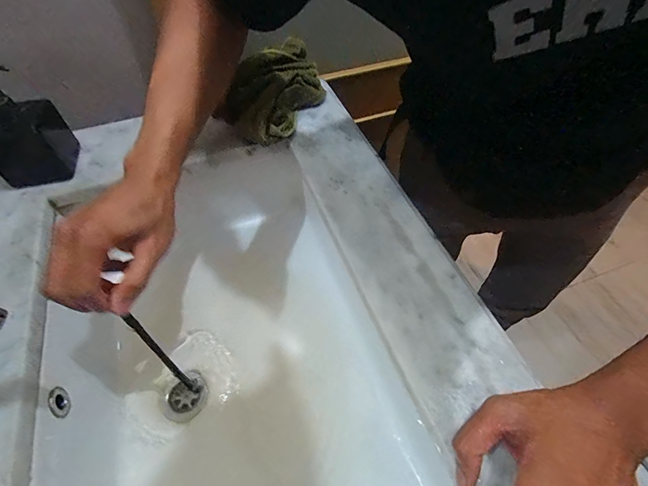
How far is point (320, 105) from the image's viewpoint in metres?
0.502

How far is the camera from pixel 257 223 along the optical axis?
0.544 m

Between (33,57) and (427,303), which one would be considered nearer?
(427,303)

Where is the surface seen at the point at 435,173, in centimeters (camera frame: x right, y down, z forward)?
(16.9, -10.5, 53.8)

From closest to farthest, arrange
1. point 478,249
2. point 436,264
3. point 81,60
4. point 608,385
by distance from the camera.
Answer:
point 608,385
point 436,264
point 81,60
point 478,249

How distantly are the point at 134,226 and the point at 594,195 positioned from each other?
21.53 inches

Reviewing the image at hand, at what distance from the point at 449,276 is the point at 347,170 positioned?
0.173 metres

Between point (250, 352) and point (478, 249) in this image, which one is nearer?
point (250, 352)

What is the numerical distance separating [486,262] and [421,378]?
2.388 feet

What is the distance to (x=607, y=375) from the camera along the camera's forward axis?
24.0 centimetres

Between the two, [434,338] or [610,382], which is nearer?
[610,382]

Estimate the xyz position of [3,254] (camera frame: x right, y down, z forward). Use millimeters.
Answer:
(-324, 11, 358)

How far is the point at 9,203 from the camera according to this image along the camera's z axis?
0.399 m

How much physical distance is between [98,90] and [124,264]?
370 millimetres

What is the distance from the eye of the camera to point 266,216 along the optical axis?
54.4 cm

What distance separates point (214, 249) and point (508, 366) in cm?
40.3

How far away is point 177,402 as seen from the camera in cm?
41.5

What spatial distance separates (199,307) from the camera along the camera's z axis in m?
0.476

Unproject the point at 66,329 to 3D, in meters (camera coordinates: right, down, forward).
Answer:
(-0.256, 0.086, 0.352)

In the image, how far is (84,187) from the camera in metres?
0.418

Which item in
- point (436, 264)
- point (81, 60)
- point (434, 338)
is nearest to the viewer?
point (434, 338)

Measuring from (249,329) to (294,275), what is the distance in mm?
93

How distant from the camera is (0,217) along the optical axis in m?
0.385
